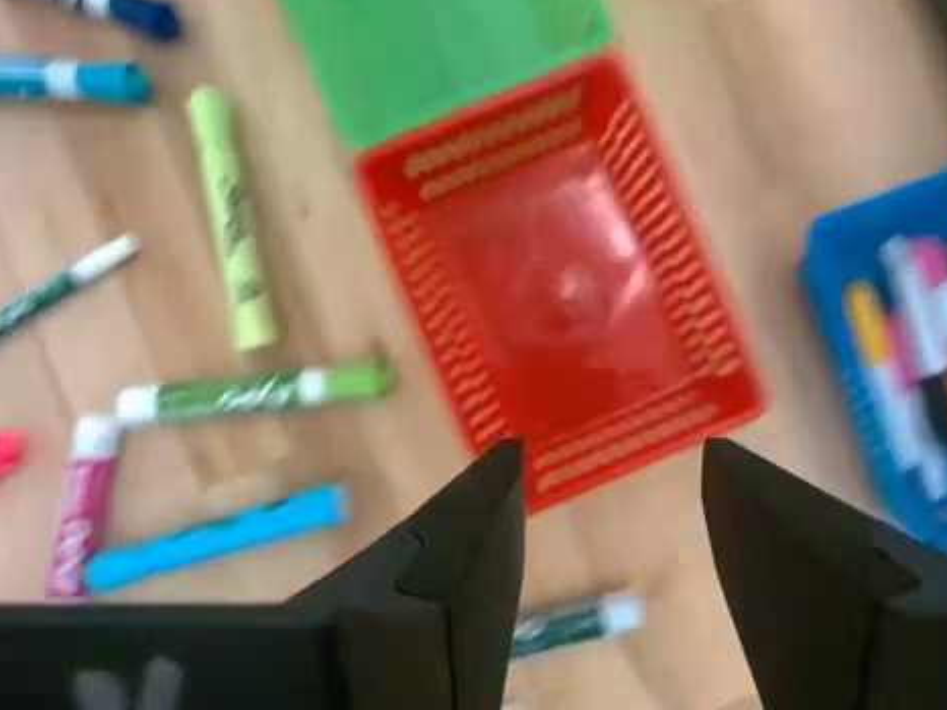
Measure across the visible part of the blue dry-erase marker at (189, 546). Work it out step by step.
Actual span ≈ 12.1 cm
Opposite edges: (86, 576), (346, 501)
Span in the image = √((346 − 86)² + (576 − 501)²) = 271 px
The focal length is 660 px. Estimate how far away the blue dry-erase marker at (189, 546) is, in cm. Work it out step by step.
Distance = focal length × actual span / span in the image = 660 × 12.1 / 271 = 29.5 cm
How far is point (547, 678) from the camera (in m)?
0.305
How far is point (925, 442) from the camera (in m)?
0.289
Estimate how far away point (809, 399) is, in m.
0.306
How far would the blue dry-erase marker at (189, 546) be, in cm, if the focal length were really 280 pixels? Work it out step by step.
Distance = focal length × actual span / span in the image = 280 × 12.1 / 271 = 12.5 cm
